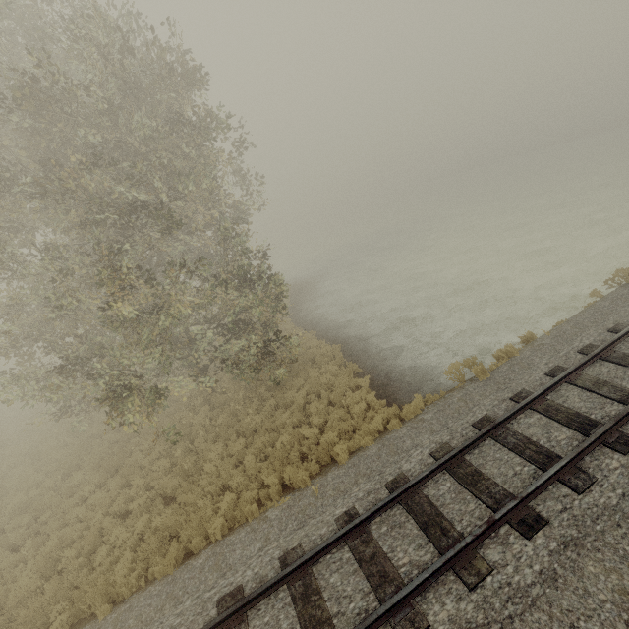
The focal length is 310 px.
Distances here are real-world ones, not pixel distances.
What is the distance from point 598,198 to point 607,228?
348 inches

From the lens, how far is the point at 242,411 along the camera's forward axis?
512 inches

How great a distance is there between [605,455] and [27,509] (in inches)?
741

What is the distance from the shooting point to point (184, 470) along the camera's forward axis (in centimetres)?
1091

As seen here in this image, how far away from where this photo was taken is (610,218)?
68.9 ft

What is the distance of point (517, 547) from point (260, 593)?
191 inches

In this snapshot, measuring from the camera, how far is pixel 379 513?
687cm

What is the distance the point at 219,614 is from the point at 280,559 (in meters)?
1.42

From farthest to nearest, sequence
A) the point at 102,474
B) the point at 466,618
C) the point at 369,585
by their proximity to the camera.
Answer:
the point at 102,474 > the point at 369,585 > the point at 466,618

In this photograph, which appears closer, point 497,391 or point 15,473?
point 497,391

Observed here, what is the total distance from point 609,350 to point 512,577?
278 inches

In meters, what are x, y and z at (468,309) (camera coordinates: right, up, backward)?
(7.76, 0.27, -15.88)

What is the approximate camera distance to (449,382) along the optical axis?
36.6ft

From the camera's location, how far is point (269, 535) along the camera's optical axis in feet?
24.7

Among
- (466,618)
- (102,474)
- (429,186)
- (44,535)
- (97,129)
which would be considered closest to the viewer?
(466,618)

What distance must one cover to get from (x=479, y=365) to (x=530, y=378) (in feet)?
5.66

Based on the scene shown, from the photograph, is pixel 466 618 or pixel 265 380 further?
pixel 265 380

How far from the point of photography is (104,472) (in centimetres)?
1253

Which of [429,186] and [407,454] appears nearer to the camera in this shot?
[407,454]

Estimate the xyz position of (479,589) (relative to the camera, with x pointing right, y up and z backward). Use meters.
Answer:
(2.74, -4.58, -5.24)

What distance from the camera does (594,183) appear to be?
30.2 meters

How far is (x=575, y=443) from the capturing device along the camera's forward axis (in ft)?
22.6
